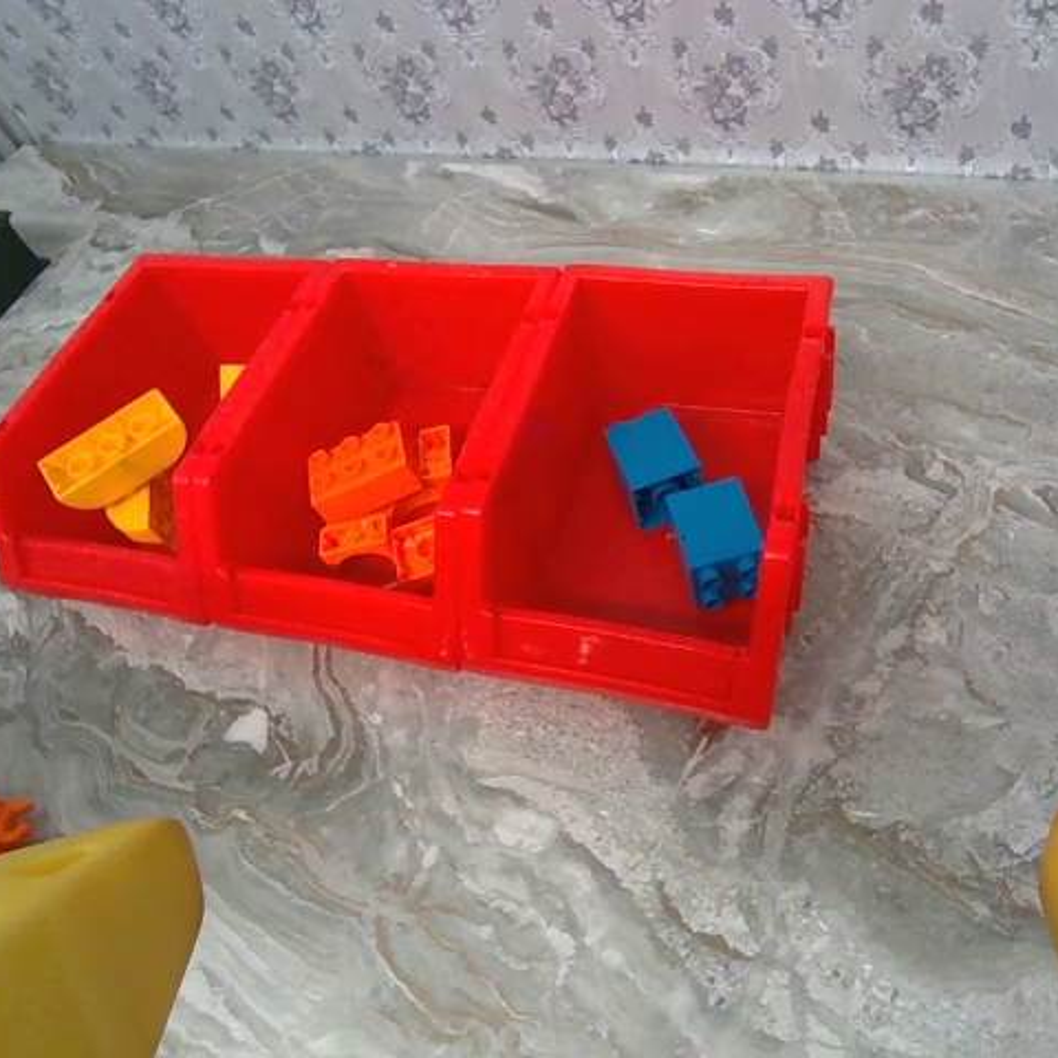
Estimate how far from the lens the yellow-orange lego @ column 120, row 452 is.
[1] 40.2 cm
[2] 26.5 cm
[1]
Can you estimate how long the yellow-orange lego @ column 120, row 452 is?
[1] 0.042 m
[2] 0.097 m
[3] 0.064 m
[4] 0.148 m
[3]
